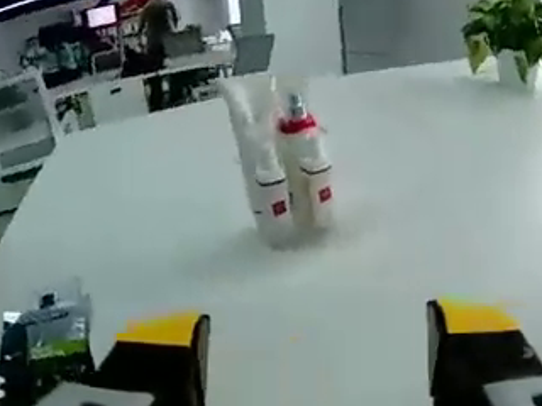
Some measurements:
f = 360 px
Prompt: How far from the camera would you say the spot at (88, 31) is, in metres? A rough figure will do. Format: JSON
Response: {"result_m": 4.15}

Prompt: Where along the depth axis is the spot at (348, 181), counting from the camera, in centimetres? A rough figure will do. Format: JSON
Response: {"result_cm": 51}

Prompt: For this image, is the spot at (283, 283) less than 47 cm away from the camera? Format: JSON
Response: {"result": true}

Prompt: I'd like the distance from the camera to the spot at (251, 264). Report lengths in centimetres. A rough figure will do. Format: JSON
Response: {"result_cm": 38}

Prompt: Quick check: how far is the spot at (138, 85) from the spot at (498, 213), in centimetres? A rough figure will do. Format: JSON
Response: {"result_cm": 228}

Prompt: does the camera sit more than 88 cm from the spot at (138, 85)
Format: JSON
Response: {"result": true}

